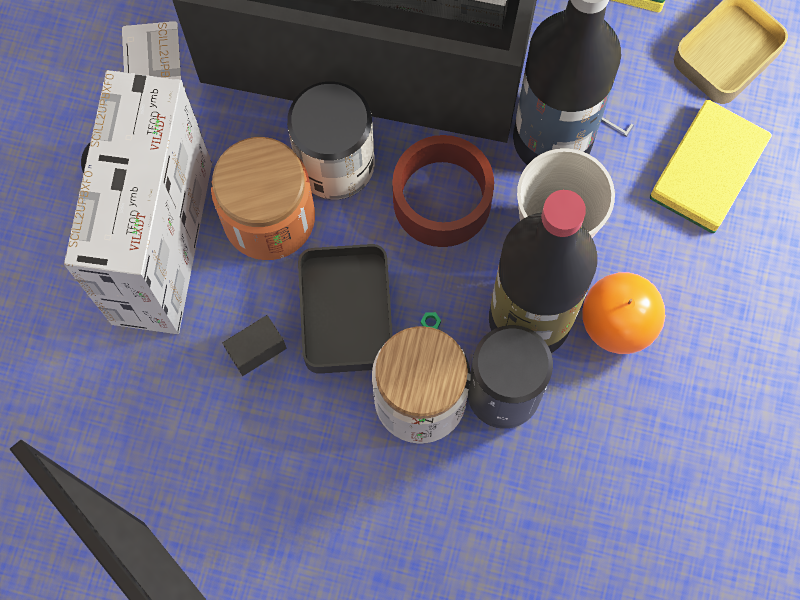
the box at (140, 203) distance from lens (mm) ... 1145
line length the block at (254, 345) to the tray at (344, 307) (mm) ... 95
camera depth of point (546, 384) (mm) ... 1177
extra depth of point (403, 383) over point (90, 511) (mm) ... 365
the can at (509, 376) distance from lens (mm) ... 1176
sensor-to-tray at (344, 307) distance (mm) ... 1316
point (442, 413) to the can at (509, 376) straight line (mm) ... 63
